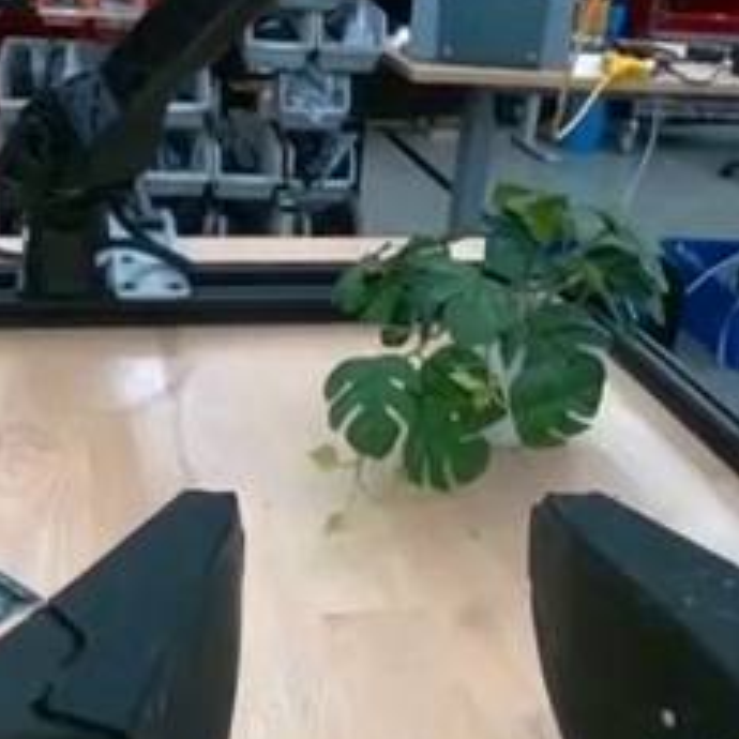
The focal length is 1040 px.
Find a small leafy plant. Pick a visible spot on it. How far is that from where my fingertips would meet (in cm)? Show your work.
Where the fingertips would meet: pixel (386, 510), depth ≈ 10.9 cm
Small leafy plant: pixel (496, 326), depth ≈ 51.4 cm
Forward = object depth - fingertip depth = 51.4 - 10.9 = 40.5 cm
Right of the fingertips ≈ 9.4 cm
Down from the fingertips ≈ -2.2 cm
Straight-line distance = √(forward² + right² + down²) = √(40.5² + 9.4² + (-2.2)²) = 41.6 cm
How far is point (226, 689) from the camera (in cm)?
9.2
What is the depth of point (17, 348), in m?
0.661
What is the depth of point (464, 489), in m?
0.534
